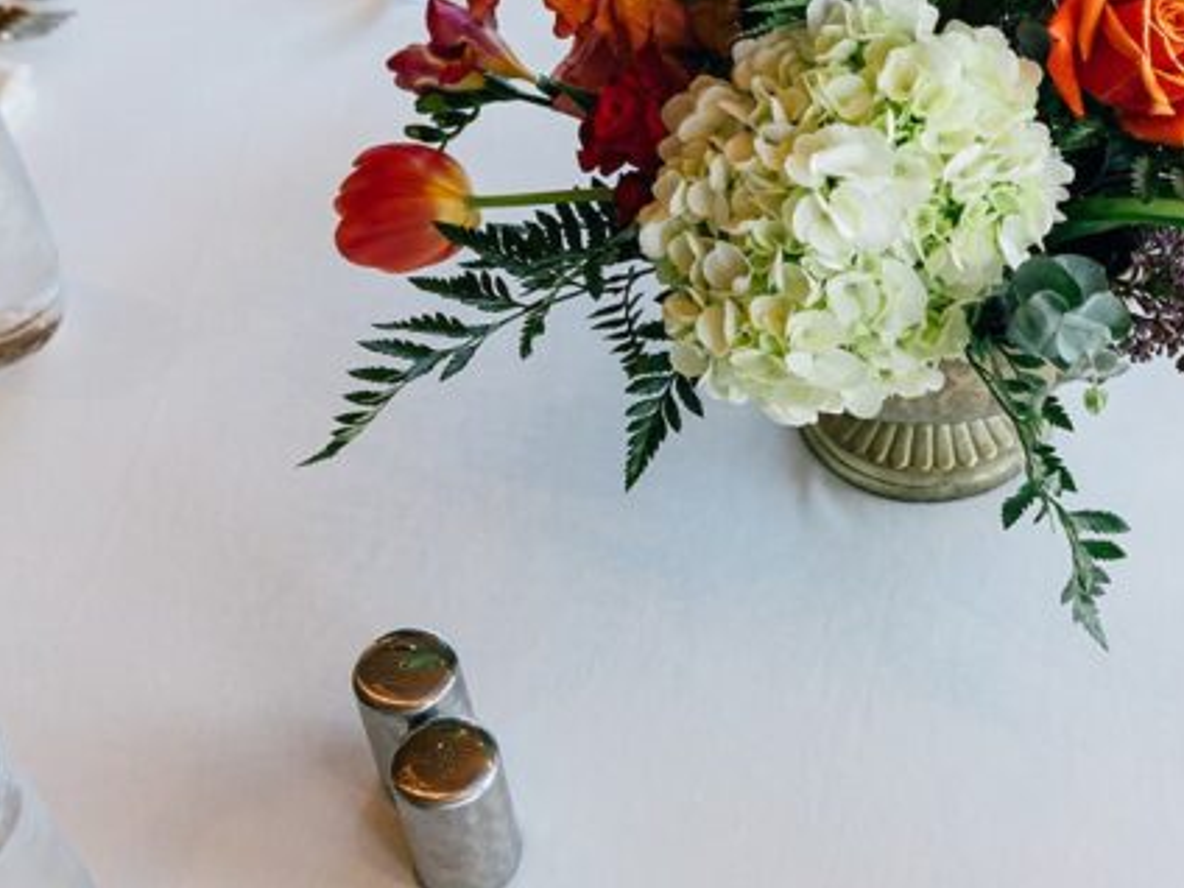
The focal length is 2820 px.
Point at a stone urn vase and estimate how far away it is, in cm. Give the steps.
Location: (922, 442)
Edges: (808, 448), (1012, 437)
Span in pixels = √((1012 - 808)² + (448 - 437)²) = 204 px
Real span ≈ 7.8 cm
Depth = focal length × real span / span in pixels = 2820 × 7.8 / 204 = 107.8 cm
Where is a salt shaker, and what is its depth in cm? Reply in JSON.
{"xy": [453, 811], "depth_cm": 94.0}
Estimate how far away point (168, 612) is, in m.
1.065
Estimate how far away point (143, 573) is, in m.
1.078
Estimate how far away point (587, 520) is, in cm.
108.9
